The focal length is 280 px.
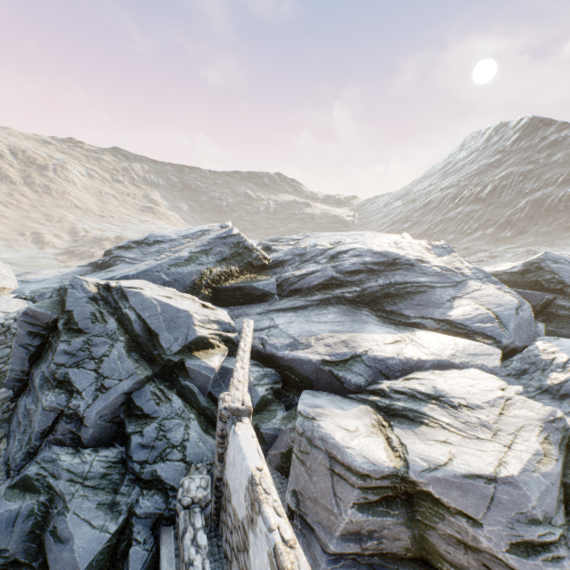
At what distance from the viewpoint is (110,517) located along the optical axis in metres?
6.53

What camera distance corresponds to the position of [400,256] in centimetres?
1662

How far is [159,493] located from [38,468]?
2921 millimetres

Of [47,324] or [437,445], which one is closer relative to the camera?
[437,445]

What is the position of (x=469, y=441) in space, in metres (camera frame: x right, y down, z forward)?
(4.32, 3.65, 6.66)

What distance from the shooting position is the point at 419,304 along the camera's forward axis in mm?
14477

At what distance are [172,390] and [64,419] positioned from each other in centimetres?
261

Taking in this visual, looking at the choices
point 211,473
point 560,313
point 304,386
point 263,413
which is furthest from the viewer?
point 560,313

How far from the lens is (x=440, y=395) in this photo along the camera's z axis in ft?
26.4

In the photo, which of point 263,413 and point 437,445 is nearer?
point 437,445

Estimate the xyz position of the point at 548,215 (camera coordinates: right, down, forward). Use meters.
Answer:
(61.75, -16.41, 66.88)

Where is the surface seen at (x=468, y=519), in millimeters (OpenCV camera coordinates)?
(3514, 4484, 5445)

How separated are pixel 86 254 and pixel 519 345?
3008 inches

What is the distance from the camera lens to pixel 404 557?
618 cm

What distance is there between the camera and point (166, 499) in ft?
22.5

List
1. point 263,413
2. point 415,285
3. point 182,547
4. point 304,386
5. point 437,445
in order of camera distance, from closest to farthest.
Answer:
point 182,547 < point 437,445 < point 263,413 < point 304,386 < point 415,285

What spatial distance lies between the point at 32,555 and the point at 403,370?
1075cm

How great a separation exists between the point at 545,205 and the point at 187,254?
290 feet

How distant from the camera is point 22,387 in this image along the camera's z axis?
381 inches

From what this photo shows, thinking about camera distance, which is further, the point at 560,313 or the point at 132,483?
the point at 560,313

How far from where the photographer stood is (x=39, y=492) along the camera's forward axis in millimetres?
6484

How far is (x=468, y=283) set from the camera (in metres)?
15.7

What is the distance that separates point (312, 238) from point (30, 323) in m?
17.2
